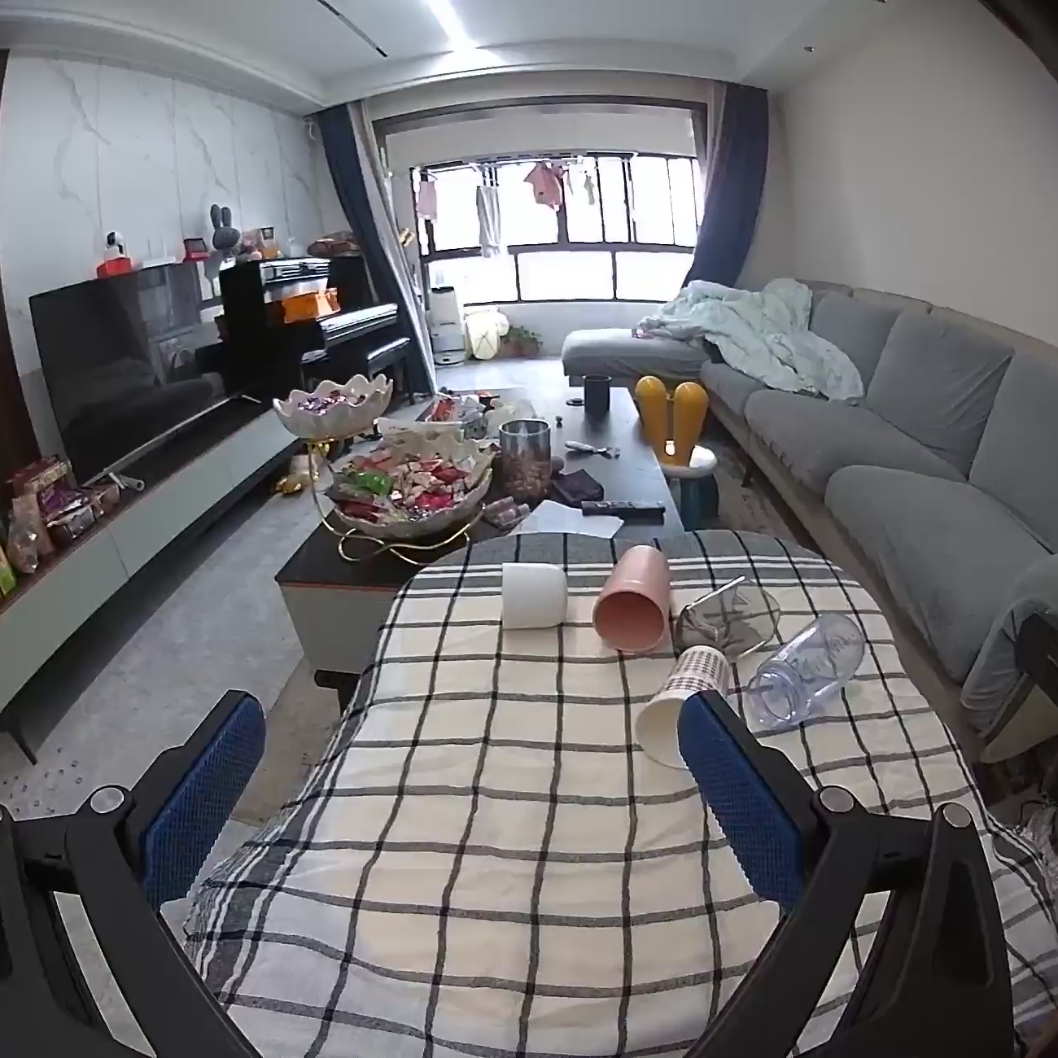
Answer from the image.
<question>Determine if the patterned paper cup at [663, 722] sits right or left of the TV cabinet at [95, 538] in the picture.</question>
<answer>Right</answer>
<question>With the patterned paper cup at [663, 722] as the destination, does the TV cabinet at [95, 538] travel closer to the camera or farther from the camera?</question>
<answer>Closer</answer>
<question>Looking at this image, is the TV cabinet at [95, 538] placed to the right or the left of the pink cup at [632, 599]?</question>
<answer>Left</answer>
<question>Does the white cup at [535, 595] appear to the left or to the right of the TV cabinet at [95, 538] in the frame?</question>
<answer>Right</answer>
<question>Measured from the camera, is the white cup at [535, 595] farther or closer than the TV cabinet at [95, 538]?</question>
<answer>Closer</answer>
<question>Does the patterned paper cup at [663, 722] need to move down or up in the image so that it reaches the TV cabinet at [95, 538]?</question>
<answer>Up</answer>
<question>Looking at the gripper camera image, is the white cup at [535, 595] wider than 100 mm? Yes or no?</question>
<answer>No</answer>
